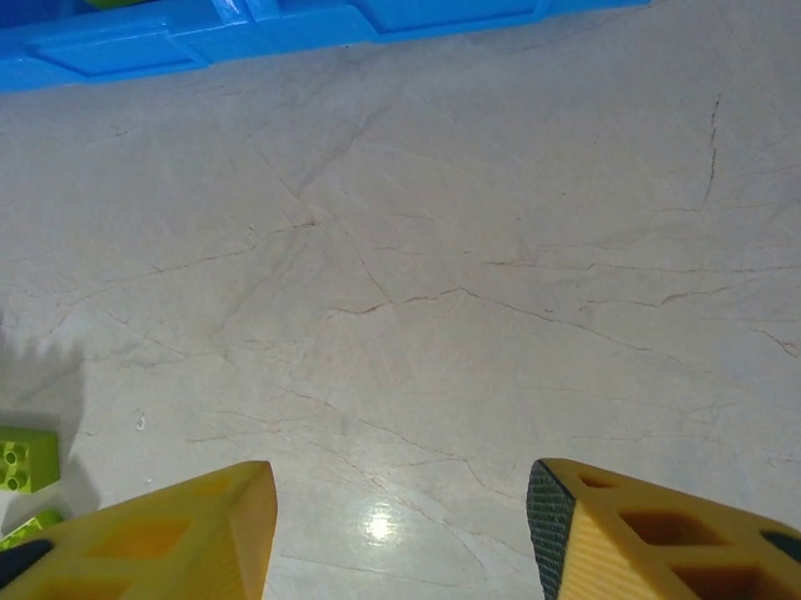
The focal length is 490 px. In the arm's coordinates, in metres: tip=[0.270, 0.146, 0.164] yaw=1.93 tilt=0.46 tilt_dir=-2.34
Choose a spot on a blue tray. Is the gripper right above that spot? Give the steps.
Blue tray: pixel (56, 43)
Going straight down, the gripper lands at: (465, 359)
Gap right in the picture ≈ -0.174 m
Gap up in the picture ≈ 0.146 m
Picture right, in the arm's axes = (cos(yaw), sin(yaw)) = (cos(1.93), sin(1.93)) = (-0.352, 0.936)
Picture up, in the arm's axes = (-sin(yaw), cos(yaw)) = (-0.936, -0.352)
Move = gap right * picture right + gap up * picture up = -0.174 * (-0.352, 0.936) + 0.146 * (-0.936, -0.352) = (-0.075, -0.214) m
New position = tip + move = (0.270, 0.146) + (-0.075, -0.214) = (0.195, -0.068) m
Distance to move = sqrt((-0.075)^2 + (-0.214)^2) = 0.227 m
Lined up (within 0.02 m)? 0.227 >= 0.02, so no
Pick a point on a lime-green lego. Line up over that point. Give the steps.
Lime-green lego: pixel (29, 461)
Going straight down, the gripper lands at: (465, 359)
Gap right in the picture ≈ -0.254 m
Gap up in the picture ≈ -0.066 m
Picture right, in the arm's axes = (cos(yaw), sin(yaw)) = (cos(1.93), sin(1.93)) = (-0.352, 0.936)
Picture up, in the arm's axes = (-sin(yaw), cos(yaw)) = (-0.936, -0.352)
Move = gap right * picture right + gap up * picture up = -0.254 * (-0.352, 0.936) + (-0.066) * (-0.936, -0.352) = (0.151, -0.215) m
New position = tip + move = (0.270, 0.146) + (0.151, -0.215) = (0.421, -0.069) m
Distance to move = sqrt(0.151^2 + (-0.215)^2) = 0.263 m
Lined up to begin with (within 0.02 m)? 0.263 >= 0.02, so no
